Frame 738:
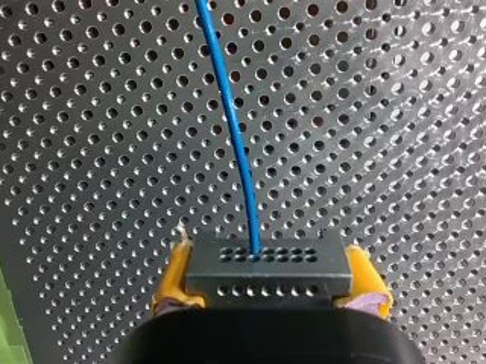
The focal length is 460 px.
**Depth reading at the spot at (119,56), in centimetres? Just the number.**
34.9

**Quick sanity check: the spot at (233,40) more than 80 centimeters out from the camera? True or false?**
False

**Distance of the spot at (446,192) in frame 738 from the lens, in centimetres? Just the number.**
37.0

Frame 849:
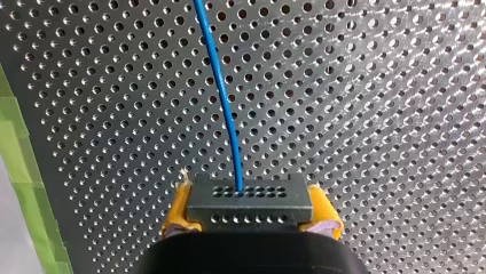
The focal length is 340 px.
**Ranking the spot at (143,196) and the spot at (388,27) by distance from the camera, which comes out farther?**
spot at (143,196)

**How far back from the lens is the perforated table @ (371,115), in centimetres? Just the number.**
36.0

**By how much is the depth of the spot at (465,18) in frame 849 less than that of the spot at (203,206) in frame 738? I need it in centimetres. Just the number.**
7.9

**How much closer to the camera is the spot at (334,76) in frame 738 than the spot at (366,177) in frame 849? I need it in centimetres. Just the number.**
5.1

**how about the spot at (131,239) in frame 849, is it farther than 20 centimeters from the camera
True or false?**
True

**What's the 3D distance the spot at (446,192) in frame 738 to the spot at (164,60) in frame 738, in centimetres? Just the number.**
24.8

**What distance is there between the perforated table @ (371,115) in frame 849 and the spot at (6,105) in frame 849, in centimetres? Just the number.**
39.4

